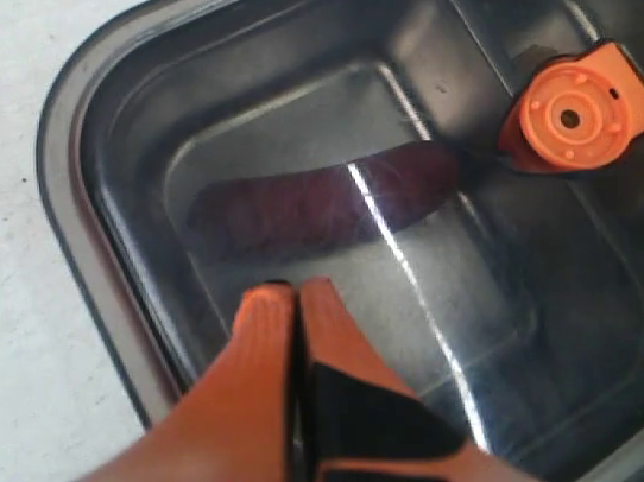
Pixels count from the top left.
Jaw opening for the sausage located at (315,203)? Report lengths in mm. Digits only. -> 28
What is the maximum extent of the sausage located at (315,203)? Report lengths in mm. Digits only. -> 97
Based on this photo, what's the distance between the valve located at (574,120) and the sausage located at (315,203)? Report lengths in mm. Digits only. -> 78
Pick the farther one: the sausage located at (315,203) or the valve located at (574,120). -> sausage
